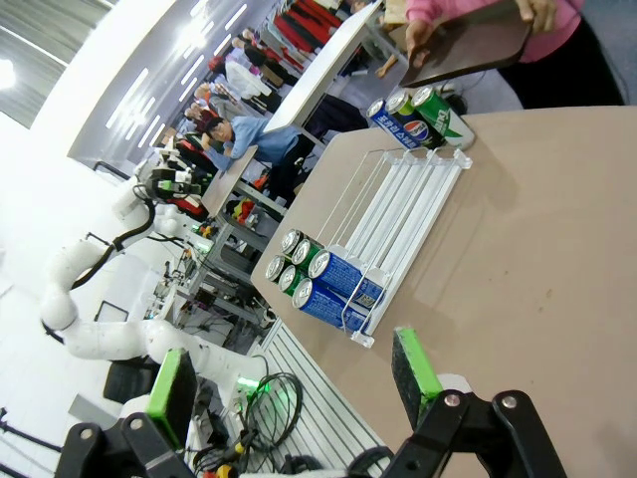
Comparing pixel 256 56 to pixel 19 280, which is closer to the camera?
pixel 19 280

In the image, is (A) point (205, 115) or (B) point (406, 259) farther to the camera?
(A) point (205, 115)

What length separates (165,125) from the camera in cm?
483.1

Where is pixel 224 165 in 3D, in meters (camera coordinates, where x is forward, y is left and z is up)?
(2.852, 0.776, 0.668)

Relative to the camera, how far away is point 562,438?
10.88 inches

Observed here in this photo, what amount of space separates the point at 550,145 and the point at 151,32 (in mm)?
4885

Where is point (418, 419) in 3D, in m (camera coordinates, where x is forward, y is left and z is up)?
(0.103, -0.032, -0.055)

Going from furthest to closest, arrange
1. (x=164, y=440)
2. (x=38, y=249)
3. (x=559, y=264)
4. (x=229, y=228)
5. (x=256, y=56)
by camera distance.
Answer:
(x=256, y=56) → (x=38, y=249) → (x=229, y=228) → (x=559, y=264) → (x=164, y=440)

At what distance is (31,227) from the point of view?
3.32m

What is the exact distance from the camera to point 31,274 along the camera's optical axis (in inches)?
130.57

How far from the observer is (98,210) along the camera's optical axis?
372.1cm

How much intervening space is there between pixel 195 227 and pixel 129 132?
8.532 ft

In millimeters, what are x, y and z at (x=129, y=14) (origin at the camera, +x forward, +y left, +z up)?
(3442, 2392, 2945)

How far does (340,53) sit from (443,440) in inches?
91.42

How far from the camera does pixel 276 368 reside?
1070 millimetres

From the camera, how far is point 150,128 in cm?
462.2

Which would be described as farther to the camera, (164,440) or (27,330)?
(27,330)

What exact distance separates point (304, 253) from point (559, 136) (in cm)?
47.5

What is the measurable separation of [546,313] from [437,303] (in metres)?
0.18

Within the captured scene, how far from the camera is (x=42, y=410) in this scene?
106.64 inches

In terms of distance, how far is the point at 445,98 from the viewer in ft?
7.86

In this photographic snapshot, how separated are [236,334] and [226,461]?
250.3 centimetres

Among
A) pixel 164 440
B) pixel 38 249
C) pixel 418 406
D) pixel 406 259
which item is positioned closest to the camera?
pixel 164 440
